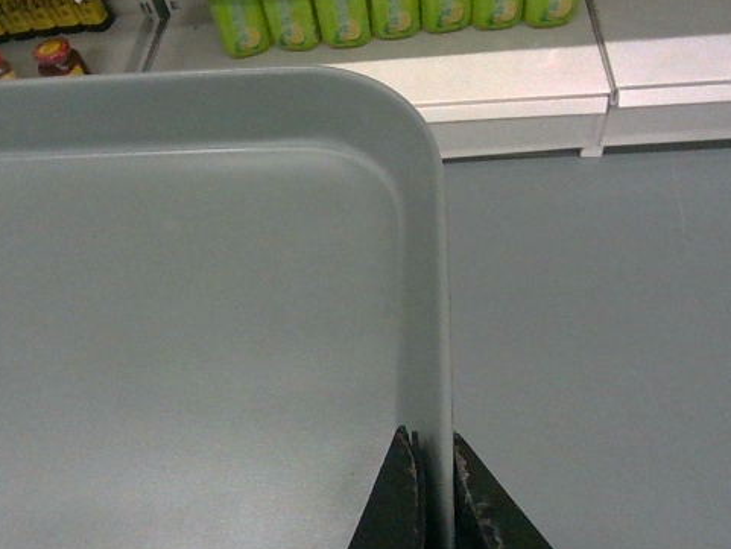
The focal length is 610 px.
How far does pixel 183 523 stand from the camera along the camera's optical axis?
0.10 metres

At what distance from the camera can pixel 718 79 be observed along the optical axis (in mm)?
1060

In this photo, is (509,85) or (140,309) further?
(509,85)

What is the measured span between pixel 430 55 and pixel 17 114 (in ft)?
3.70

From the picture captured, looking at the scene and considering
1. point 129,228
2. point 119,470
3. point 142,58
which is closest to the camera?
point 119,470

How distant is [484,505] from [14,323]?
0.10m

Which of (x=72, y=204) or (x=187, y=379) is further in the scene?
(x=72, y=204)

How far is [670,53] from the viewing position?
1.11 meters

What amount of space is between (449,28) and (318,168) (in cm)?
118.7

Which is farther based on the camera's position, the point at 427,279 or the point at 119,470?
the point at 427,279

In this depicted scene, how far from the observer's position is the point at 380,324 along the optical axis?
12.1 cm

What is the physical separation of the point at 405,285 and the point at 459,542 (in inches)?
2.58

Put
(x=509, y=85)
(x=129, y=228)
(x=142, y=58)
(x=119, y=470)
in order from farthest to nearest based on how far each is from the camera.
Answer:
(x=142, y=58)
(x=509, y=85)
(x=129, y=228)
(x=119, y=470)

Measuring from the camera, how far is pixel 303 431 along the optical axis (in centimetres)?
10.7

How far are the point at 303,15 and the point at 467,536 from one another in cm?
125.1

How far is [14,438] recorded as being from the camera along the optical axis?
4.39 inches

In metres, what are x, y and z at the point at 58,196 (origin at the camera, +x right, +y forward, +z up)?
(-0.071, 0.142, 0.018)

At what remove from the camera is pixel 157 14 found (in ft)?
4.72

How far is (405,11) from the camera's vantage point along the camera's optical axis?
1190 millimetres

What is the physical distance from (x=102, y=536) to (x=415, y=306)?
73mm

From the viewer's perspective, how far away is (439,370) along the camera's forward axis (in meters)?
0.11

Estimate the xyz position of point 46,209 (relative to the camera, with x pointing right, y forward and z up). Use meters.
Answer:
(-0.073, 0.139, 0.015)

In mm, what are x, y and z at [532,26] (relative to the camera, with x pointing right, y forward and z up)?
(325, 1209, 481)
